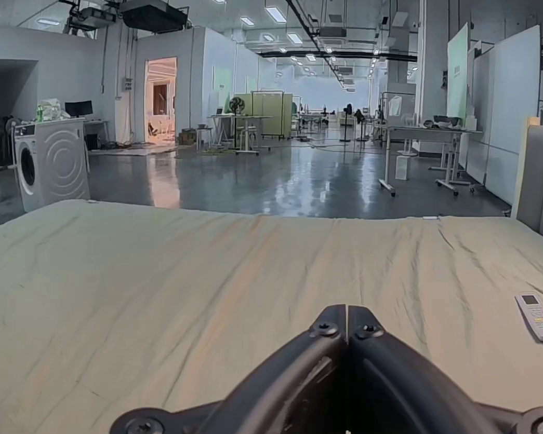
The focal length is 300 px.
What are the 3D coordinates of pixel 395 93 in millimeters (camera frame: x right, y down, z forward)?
(2827, -2918, 6088)

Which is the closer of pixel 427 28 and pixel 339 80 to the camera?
pixel 427 28

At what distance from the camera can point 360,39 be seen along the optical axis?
6.484m

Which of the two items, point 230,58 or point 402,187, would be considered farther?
point 230,58

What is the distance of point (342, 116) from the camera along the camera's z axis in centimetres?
649.6

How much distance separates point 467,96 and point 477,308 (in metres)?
3.598

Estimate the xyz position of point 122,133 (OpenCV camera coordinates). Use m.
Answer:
(-3.952, -1.984, 6.966)

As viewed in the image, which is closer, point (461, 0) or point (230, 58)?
point (461, 0)

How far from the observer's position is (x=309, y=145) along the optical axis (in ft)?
20.985

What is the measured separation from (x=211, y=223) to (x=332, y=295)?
0.533 meters

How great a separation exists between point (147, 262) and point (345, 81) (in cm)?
693.8

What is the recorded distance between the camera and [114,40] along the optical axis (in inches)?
242.57

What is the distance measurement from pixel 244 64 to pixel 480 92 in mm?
5875

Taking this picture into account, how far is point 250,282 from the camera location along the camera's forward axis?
0.631 meters

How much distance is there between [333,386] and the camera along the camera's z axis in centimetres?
8.2

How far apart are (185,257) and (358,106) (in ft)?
22.243

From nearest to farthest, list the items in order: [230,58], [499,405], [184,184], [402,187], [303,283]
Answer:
[499,405] < [303,283] < [402,187] < [184,184] < [230,58]

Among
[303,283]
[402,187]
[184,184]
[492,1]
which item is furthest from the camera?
[492,1]

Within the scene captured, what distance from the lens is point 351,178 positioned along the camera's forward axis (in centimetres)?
372.1

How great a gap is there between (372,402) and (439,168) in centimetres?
484.9

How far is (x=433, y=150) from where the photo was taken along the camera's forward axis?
4.982 meters

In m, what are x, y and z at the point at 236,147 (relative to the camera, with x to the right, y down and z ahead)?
(-0.743, -1.388, 5.960)

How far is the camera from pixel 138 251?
774 mm
